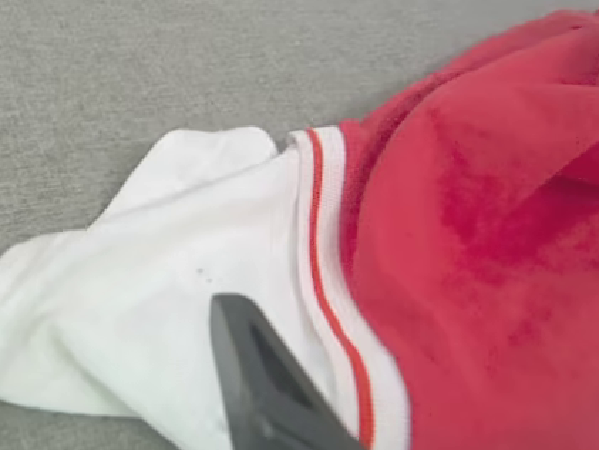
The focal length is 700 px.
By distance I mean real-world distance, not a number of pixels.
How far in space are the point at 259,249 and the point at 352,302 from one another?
3.2 cm

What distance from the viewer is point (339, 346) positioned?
0.205 meters

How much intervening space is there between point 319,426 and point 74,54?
0.688ft

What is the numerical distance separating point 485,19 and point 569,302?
0.209 metres

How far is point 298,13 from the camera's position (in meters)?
0.339

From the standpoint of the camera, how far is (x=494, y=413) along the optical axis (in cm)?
21.2

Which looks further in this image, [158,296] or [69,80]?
[69,80]

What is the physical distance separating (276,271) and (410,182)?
0.061 m

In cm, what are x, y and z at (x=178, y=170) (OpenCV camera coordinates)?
(-3.7, -1.7, 21.9)

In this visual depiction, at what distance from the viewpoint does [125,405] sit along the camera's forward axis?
18.0 centimetres

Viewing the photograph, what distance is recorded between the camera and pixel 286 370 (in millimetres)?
90

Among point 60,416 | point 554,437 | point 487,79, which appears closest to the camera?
point 60,416

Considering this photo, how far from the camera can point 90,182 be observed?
0.716 feet

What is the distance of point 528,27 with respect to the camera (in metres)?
0.382

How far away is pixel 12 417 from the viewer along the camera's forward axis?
0.164m

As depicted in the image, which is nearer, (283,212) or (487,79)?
(283,212)

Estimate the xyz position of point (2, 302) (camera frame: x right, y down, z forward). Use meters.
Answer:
(-0.072, 0.019, 0.163)

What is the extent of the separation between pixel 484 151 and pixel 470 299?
0.053 m

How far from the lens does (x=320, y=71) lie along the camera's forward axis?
31.2cm

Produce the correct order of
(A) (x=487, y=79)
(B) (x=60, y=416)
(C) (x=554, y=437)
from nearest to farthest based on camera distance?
(B) (x=60, y=416)
(C) (x=554, y=437)
(A) (x=487, y=79)

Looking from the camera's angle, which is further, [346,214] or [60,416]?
[346,214]

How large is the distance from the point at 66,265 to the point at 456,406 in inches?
4.37

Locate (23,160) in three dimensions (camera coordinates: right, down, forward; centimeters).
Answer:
(-8.6, -2.1, 21.1)
